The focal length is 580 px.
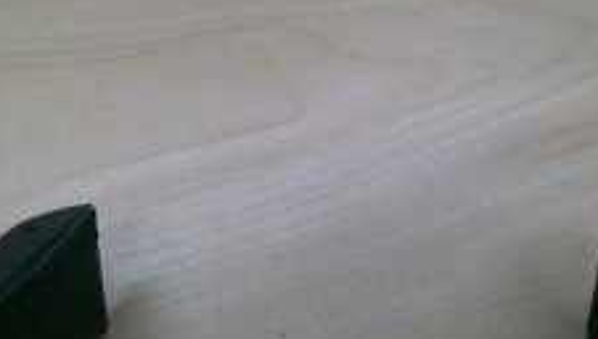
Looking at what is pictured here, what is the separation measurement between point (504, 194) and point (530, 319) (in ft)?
0.084

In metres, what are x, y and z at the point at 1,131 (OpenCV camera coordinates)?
(-0.064, -0.008, 0.123)

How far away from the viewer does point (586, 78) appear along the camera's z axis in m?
0.130

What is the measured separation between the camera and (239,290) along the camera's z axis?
0.345ft

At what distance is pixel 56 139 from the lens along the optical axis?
0.401 ft

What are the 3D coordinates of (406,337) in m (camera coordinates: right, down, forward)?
(0.019, 0.030, 0.101)

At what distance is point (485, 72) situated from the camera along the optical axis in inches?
5.15

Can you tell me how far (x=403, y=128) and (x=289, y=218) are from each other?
0.032 m

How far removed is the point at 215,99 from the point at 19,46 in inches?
1.94

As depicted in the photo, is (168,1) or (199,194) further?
(168,1)

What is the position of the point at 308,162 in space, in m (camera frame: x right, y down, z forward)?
(0.002, -0.001, 0.119)

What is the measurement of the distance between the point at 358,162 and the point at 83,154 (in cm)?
5.7

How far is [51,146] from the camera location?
12.1 cm

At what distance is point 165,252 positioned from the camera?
0.109 metres

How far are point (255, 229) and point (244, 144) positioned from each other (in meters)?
0.020

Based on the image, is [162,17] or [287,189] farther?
[162,17]

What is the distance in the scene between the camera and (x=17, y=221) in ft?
0.370

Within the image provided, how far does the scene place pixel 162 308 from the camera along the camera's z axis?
104 millimetres

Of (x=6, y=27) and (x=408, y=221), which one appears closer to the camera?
(x=408, y=221)

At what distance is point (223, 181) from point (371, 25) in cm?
5.3

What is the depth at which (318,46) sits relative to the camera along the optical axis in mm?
135
